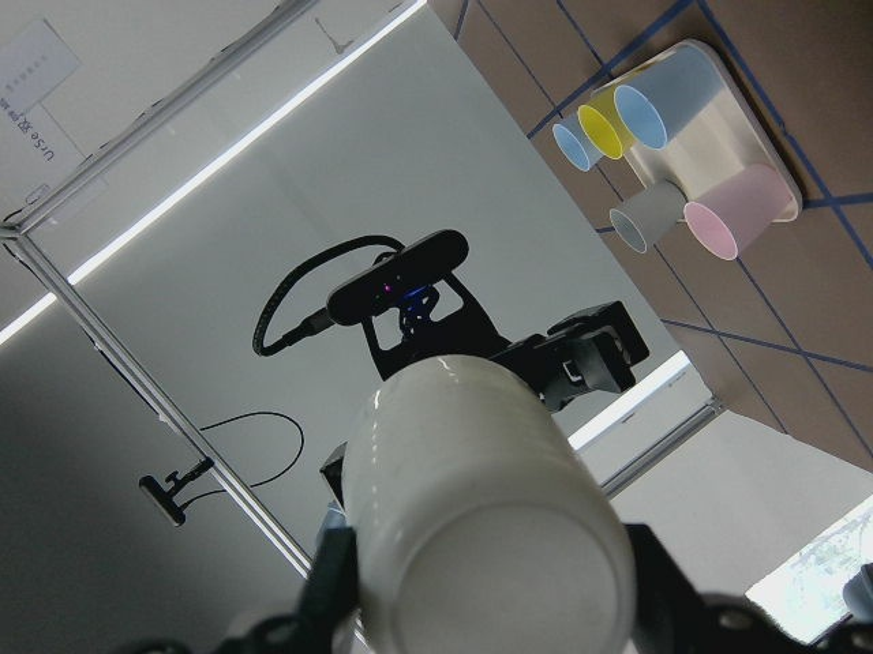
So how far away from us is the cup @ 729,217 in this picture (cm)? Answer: around 63.1 cm
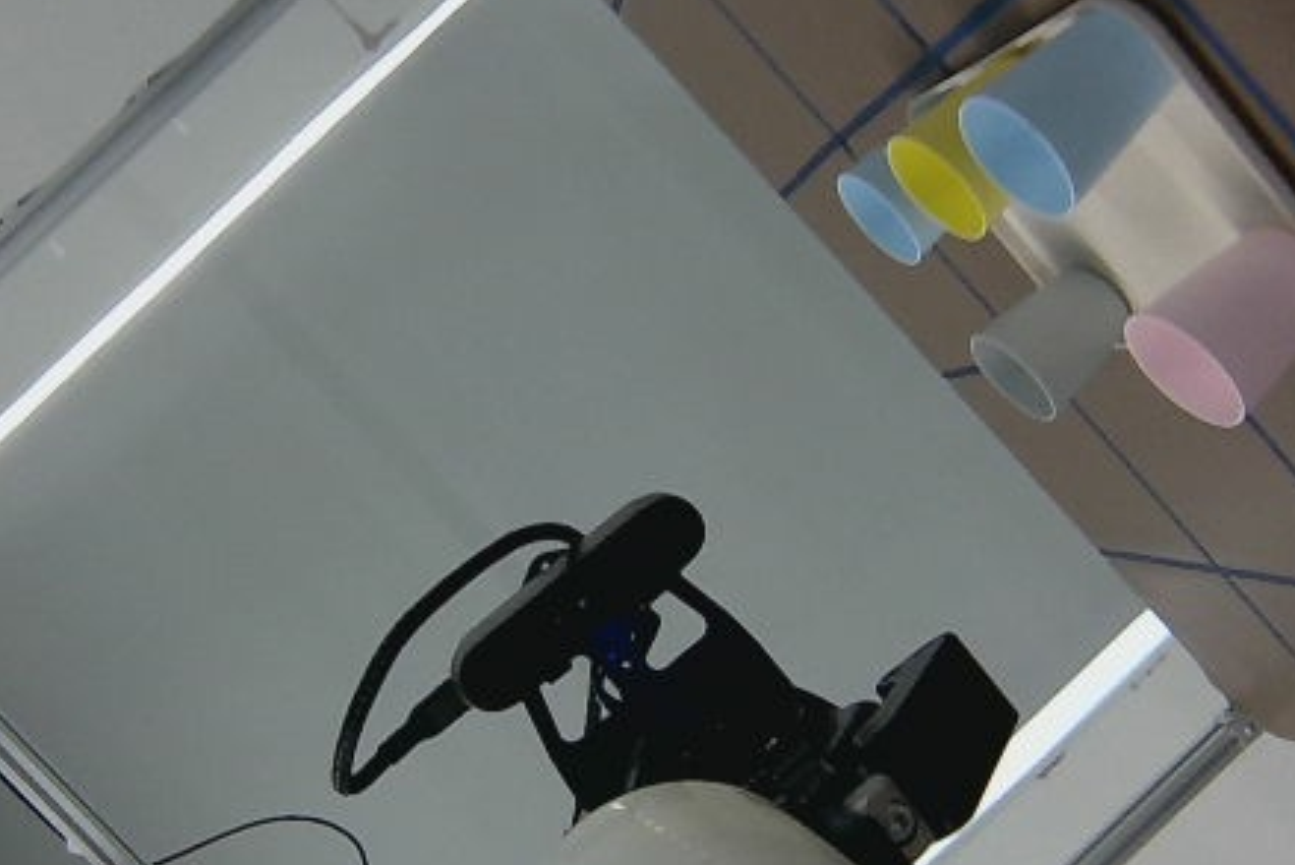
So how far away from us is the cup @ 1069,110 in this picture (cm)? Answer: around 64.6 cm
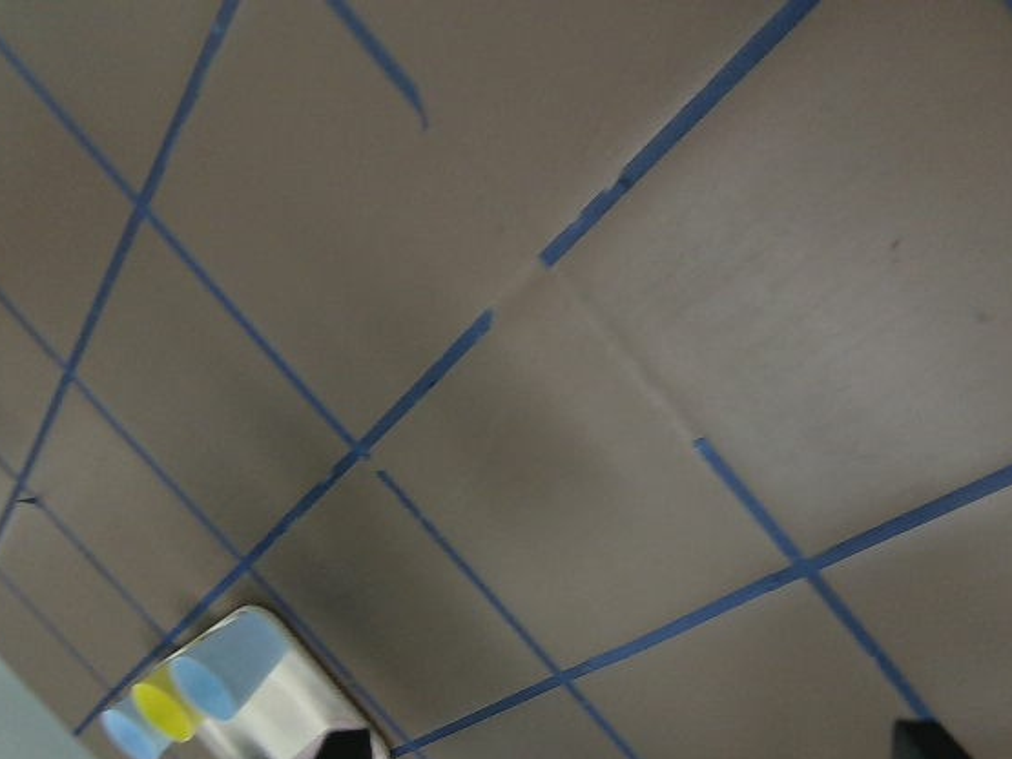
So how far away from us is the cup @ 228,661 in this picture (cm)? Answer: around 75.9 cm
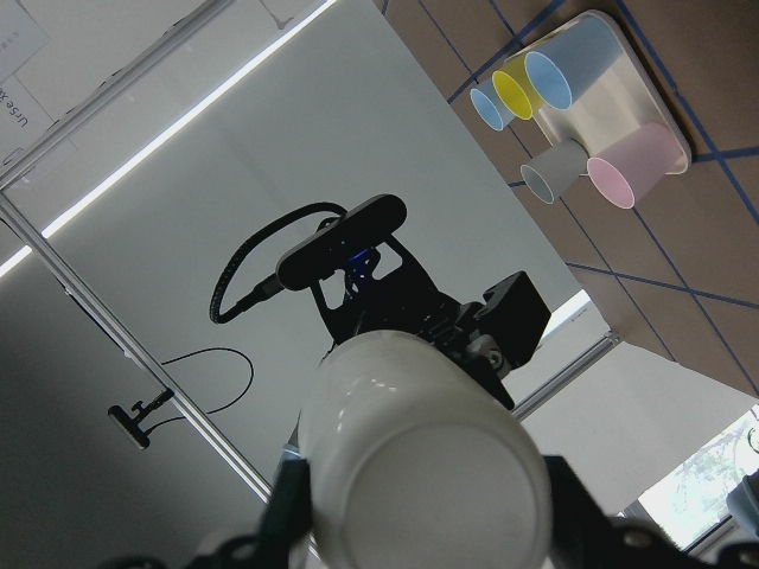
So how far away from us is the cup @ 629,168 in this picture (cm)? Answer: around 61.8 cm
